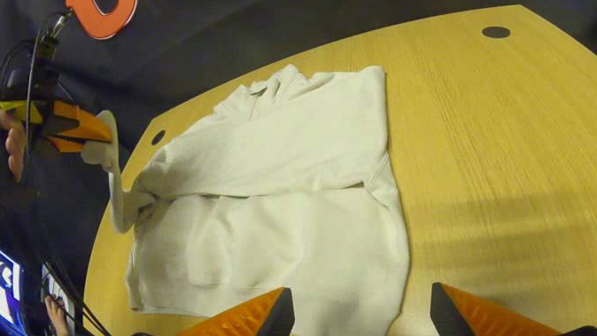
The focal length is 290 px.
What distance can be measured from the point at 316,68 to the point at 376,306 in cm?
50.5

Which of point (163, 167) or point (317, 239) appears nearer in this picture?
point (317, 239)

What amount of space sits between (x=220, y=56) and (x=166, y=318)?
2.168ft

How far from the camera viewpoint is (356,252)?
25.4 cm

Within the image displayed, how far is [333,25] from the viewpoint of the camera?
0.572m

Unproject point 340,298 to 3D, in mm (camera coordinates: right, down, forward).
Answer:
(32, 134, 231)

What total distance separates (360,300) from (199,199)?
0.281 meters

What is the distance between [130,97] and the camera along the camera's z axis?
0.819 m

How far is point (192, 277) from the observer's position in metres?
0.316

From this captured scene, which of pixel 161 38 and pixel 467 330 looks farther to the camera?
pixel 161 38

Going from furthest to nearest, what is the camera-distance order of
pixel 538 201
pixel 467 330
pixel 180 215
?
pixel 180 215 > pixel 538 201 > pixel 467 330

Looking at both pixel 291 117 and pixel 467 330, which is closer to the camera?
pixel 467 330

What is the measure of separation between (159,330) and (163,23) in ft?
2.434

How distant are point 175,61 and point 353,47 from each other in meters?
0.490

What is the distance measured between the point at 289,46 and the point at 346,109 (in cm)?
35.3

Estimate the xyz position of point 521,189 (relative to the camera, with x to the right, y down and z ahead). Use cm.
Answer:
(21.1, 2.5, 21.0)

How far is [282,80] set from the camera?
57.0cm

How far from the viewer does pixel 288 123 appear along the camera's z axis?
0.446m

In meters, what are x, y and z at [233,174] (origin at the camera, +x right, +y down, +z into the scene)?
(-0.099, 0.011, 0.420)

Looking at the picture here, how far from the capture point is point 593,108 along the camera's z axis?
0.199 metres

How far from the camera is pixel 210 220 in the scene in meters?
0.338

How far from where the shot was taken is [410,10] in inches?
19.94

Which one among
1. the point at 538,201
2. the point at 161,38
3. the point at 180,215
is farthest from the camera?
the point at 161,38
